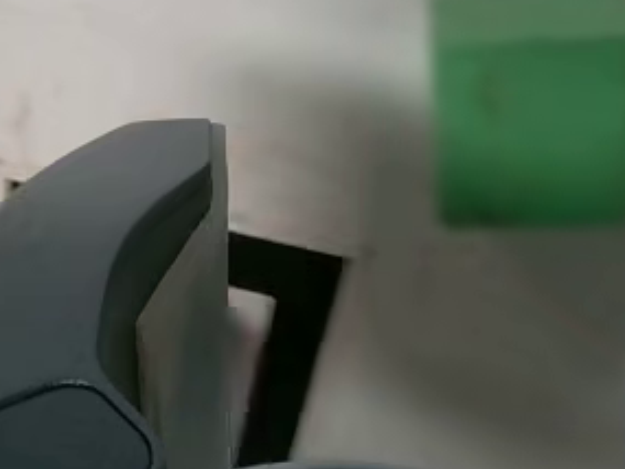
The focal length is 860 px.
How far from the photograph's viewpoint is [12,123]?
0.745 ft

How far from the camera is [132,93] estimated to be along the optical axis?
221 mm

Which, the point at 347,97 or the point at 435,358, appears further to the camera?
the point at 435,358

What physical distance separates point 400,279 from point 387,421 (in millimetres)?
54

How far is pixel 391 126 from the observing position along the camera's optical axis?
221mm

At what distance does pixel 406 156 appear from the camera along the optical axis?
22.5cm

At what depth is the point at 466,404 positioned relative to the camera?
10.47 inches

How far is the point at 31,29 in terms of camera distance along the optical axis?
0.698ft

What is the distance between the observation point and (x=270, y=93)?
0.218 m

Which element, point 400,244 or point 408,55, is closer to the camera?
point 408,55

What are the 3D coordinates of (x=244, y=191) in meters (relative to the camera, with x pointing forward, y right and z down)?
(0.233, -0.019, -0.012)

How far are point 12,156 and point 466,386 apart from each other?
149mm

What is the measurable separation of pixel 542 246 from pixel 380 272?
0.141ft

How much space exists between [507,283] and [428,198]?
1.36 inches

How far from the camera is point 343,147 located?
0.225 metres

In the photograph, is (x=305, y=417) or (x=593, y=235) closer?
(x=593, y=235)

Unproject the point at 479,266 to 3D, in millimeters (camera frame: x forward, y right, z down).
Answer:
(241, 44, 9)
